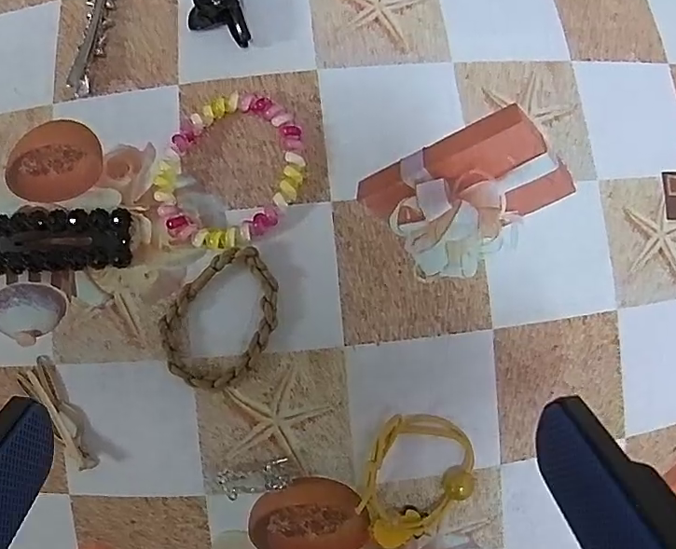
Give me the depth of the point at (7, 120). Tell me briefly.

The depth is 24.8 cm.

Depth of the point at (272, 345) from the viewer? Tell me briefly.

Close to 24.5 cm.

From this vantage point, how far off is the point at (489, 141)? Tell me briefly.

Somewhere near 25.9 cm.

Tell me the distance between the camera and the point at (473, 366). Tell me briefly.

24.8 cm from the camera.

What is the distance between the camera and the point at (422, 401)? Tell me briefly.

Maybe 24.6 cm.

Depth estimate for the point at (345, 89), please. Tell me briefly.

I'd estimate 25.8 cm.

